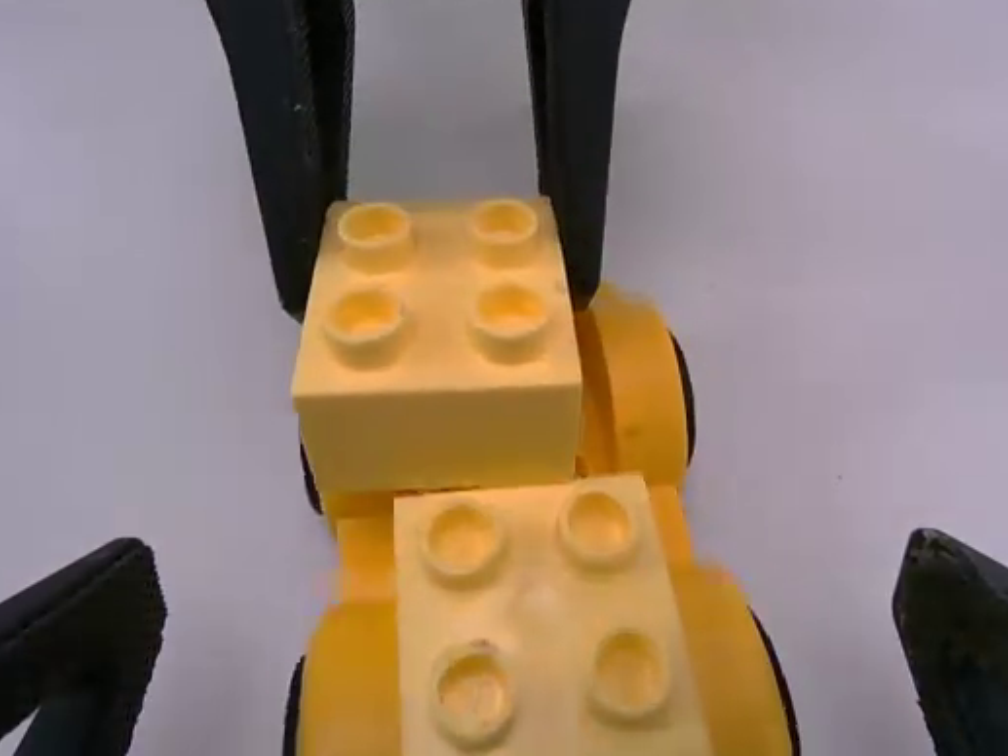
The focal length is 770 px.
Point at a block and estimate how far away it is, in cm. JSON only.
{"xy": [437, 380], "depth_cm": 8.6}
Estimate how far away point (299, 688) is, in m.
0.091
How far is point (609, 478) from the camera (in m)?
0.095
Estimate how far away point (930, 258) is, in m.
0.176
